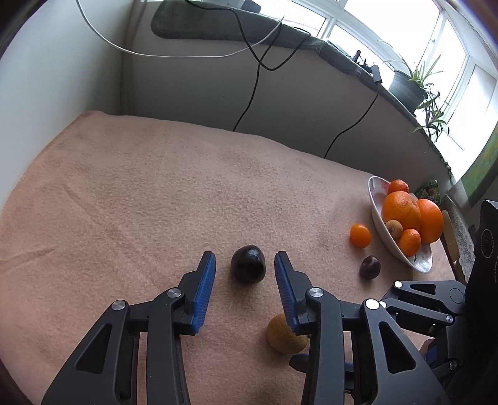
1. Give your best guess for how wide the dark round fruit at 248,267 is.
Close to 2.3 centimeters.
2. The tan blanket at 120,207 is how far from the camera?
The depth is 12.9 centimeters.
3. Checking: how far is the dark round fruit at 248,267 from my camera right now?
Approximately 11.9 centimeters.
